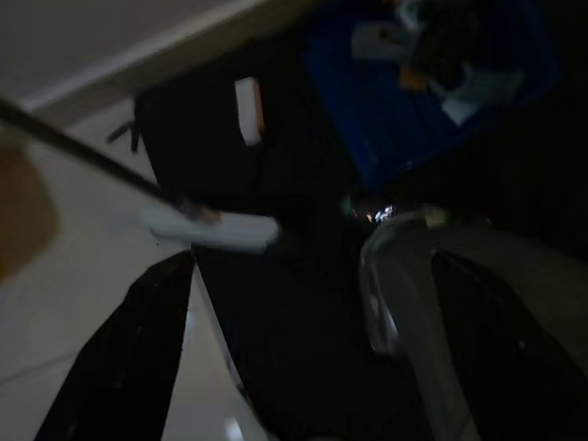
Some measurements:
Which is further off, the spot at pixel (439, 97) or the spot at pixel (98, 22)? spot at pixel (439, 97)
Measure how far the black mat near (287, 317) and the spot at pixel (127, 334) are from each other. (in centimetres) 55.4
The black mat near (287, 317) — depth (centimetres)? 61.3
